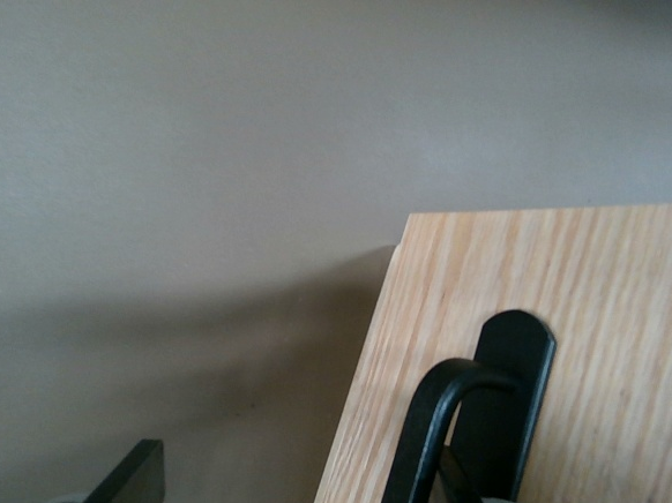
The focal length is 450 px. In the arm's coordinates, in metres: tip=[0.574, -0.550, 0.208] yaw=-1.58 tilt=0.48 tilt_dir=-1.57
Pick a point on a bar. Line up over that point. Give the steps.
Bar: at (418, 462)
Where the gripper would land: (183, 314)
Error right in the picture ≈ 0.023 m
Error up in the picture ≈ 0.002 m
Picture right, in the arm's axes = (cos(yaw), sin(yaw)) = (cos(-1.58), sin(-1.58)) = (-0.009, -1.000)
Picture up, in the arm's axes = (-sin(yaw), cos(yaw)) = (1.000, -0.009)
Move = error right * picture right + error up * picture up = 0.023 * (-0.009, -1.000) + 0.002 * (1.000, -0.009) = (0.002, -0.023) m
Goal = tip + move = (0.574, -0.550) + (0.002, -0.023) = (0.576, -0.573) m
Distance to move = sqrt(0.002^2 + (-0.023)^2) = 0.023 m
Lined up already (within 0.02 m)? 0.023 >= 0.02, so no
